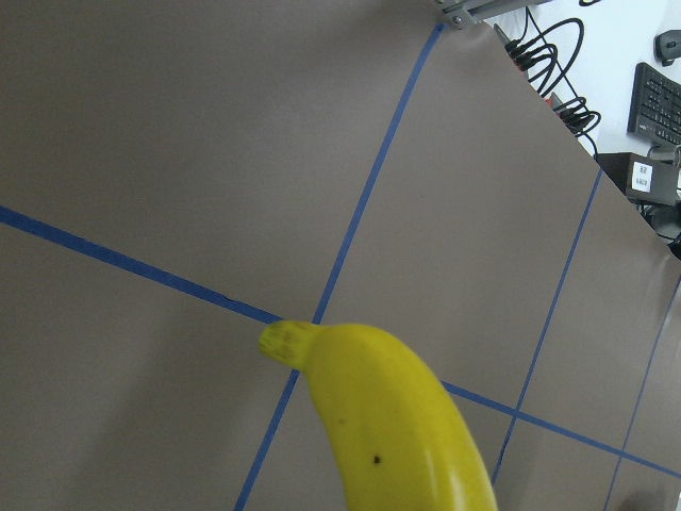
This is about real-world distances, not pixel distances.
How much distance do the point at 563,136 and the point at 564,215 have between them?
4.45 inches

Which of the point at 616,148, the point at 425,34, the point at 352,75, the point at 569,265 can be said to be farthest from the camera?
the point at 616,148

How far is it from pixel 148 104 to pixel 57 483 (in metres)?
0.293

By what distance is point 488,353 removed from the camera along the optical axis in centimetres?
65.9

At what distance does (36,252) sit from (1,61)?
12.6 centimetres

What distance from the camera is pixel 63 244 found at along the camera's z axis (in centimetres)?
35.1

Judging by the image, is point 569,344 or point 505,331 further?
point 569,344

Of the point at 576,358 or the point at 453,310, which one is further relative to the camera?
the point at 576,358

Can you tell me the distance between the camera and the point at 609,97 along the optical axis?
0.958 metres

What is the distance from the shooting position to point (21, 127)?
12.90 inches

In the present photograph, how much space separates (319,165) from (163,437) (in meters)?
0.275

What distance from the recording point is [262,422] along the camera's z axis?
46.5 centimetres

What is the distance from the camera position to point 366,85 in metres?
0.487

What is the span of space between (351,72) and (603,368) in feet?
2.286

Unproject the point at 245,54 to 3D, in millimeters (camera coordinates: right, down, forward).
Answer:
(-79, -169, 411)

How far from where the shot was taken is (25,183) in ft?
1.092

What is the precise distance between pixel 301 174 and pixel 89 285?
0.201m

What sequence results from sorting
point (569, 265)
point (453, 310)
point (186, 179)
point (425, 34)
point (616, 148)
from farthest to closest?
point (616, 148) > point (569, 265) > point (453, 310) > point (425, 34) > point (186, 179)

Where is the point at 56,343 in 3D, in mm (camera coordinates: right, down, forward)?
(-205, 62, 356)

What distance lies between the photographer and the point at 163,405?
0.408 meters

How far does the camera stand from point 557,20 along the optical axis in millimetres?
832

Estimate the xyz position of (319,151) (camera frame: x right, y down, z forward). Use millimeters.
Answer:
(-20, -100, 466)

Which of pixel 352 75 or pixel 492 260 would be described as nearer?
pixel 352 75
